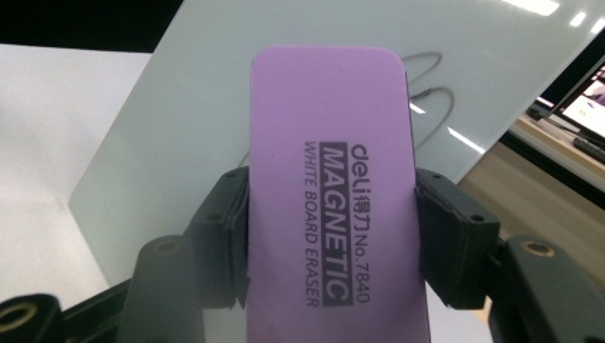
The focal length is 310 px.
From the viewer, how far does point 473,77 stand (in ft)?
0.445

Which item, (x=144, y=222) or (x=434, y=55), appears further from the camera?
(x=144, y=222)

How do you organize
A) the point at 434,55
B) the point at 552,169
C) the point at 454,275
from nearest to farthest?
the point at 454,275, the point at 434,55, the point at 552,169

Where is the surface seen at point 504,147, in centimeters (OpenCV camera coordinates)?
(79.8, -9.1, 121.5)

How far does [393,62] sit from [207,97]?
0.466ft

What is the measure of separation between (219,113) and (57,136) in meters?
0.231

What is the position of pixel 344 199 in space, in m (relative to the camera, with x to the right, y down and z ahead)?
(0.012, 0.008, 0.086)

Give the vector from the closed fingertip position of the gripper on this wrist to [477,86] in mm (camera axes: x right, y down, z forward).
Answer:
(68, -43, 22)

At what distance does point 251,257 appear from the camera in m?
0.084

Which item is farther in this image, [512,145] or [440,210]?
[512,145]

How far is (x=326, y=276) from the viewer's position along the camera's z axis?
8.3 centimetres

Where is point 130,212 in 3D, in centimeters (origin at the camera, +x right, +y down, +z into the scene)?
(-12.4, 3.0, 22.4)

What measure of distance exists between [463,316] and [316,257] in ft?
1.141

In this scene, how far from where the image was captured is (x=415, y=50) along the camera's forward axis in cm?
14.8

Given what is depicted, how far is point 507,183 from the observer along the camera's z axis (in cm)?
123.2

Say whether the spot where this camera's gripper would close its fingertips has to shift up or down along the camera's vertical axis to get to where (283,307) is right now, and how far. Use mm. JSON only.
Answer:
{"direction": "down", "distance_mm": 30}

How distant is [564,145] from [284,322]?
4.659ft

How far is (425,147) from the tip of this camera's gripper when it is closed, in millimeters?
58

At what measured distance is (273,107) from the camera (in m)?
0.089

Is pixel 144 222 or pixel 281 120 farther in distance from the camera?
pixel 144 222

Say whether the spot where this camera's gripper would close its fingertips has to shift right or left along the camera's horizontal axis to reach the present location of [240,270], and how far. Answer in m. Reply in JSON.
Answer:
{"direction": "left", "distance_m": 0.024}

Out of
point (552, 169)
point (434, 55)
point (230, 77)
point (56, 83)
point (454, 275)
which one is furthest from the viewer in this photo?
point (552, 169)

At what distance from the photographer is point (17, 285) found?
20.7cm

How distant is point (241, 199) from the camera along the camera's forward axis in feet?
0.269

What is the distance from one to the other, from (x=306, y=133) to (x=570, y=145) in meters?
1.472

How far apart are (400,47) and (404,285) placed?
11.6cm

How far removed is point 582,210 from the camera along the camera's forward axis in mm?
1082
